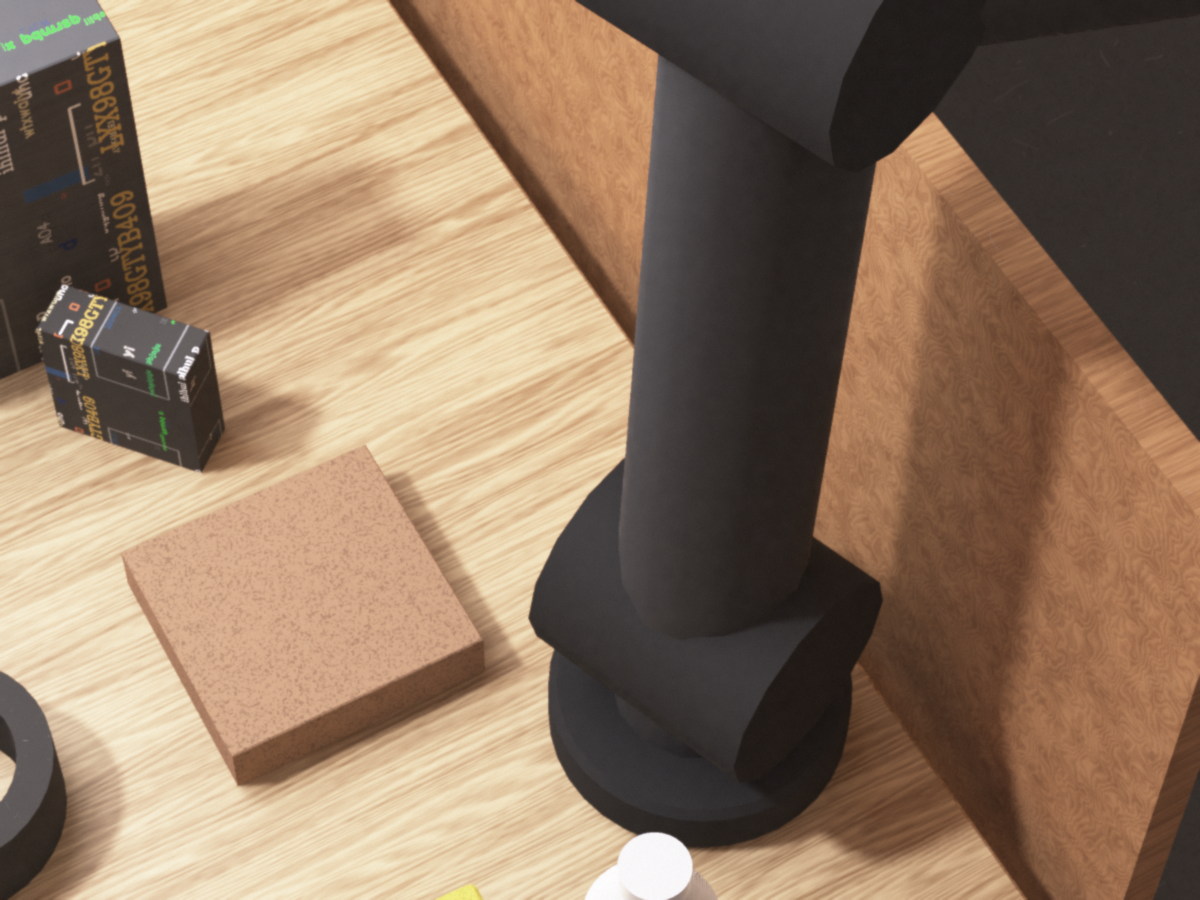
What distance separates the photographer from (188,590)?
5.067 ft

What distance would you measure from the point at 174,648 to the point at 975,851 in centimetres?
38.4

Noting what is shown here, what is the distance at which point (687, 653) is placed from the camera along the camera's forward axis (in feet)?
4.621

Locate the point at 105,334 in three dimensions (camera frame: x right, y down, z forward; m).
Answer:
(-0.236, -0.055, 1.557)

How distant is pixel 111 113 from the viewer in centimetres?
153.0

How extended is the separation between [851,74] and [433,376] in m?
0.617

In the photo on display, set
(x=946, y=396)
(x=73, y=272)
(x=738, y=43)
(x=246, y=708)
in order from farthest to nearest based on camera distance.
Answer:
(x=73, y=272) > (x=246, y=708) > (x=946, y=396) > (x=738, y=43)

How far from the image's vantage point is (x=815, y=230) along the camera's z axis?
1.183 meters

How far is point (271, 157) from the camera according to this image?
172.5 cm

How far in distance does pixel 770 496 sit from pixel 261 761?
1.059ft

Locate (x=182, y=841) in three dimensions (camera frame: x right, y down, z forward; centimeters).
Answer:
(-19.3, 18.1, 150.7)

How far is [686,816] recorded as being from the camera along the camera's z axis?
1.481 meters

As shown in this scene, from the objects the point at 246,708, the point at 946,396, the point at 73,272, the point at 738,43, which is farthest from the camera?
the point at 73,272

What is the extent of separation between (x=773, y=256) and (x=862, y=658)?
48.2 cm

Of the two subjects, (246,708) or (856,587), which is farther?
(246,708)

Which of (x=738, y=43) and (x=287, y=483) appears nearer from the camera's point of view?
(x=738, y=43)

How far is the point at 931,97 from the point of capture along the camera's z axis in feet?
3.731

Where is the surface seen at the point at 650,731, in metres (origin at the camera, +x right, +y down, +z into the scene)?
(0.023, 0.128, 1.487)

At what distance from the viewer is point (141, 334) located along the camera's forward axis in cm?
155.7

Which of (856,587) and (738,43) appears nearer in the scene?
(738,43)

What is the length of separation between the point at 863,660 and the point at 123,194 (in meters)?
0.432

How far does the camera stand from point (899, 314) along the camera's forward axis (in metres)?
1.400

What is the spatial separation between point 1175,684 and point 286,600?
44.5cm
